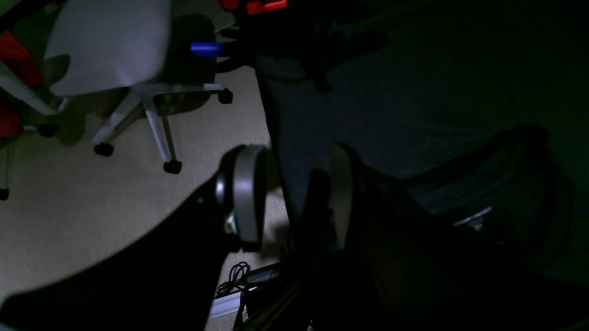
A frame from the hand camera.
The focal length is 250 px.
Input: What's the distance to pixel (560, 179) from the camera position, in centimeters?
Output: 22.2
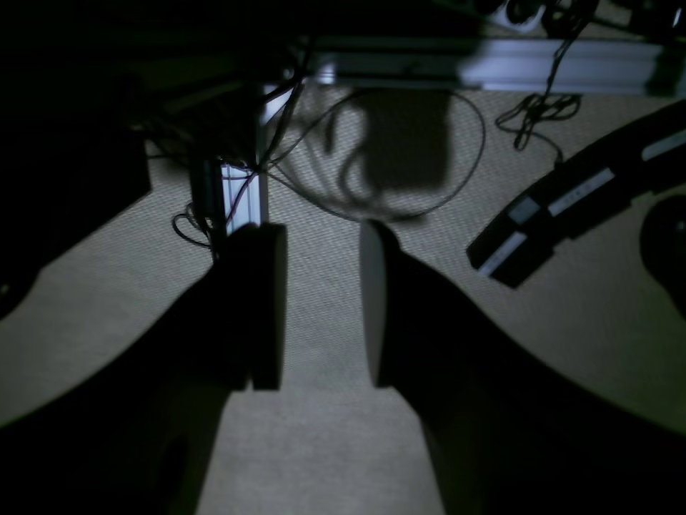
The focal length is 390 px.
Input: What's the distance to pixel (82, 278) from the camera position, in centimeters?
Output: 76.8
